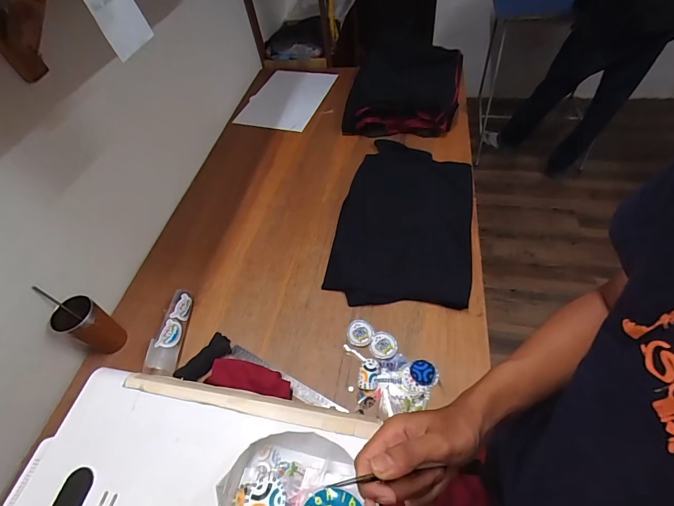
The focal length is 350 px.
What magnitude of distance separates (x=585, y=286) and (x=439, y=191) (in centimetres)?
115.8

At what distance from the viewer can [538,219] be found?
1942mm

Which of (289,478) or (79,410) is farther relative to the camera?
(79,410)

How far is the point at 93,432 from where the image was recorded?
542mm

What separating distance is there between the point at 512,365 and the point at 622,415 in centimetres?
10.3

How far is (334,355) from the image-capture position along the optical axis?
2.496 feet

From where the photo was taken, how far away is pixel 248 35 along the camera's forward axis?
139.7 centimetres

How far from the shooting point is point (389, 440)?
1.024ft

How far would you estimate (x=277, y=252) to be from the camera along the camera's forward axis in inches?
37.41

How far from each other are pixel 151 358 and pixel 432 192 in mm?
834

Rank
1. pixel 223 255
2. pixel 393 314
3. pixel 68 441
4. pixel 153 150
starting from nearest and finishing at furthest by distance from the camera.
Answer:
1. pixel 68 441
2. pixel 393 314
3. pixel 223 255
4. pixel 153 150

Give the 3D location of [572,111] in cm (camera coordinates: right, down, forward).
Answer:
(158.2, -95.0, 235.3)

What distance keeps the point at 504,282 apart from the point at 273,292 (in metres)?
1.285

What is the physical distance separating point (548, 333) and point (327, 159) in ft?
3.029

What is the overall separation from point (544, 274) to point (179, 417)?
5.723ft

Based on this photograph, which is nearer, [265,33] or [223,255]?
[223,255]

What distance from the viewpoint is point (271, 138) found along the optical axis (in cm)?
121.4

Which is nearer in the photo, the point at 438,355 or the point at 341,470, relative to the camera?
the point at 341,470

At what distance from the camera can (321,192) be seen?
41.56 inches

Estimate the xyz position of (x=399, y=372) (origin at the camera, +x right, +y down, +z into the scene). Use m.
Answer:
(0.130, 0.247, 0.725)

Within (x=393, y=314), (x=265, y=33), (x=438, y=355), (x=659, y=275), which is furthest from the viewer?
(x=265, y=33)

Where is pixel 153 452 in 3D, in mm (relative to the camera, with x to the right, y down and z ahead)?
(-273, 296, 521)

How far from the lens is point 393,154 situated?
1090 mm
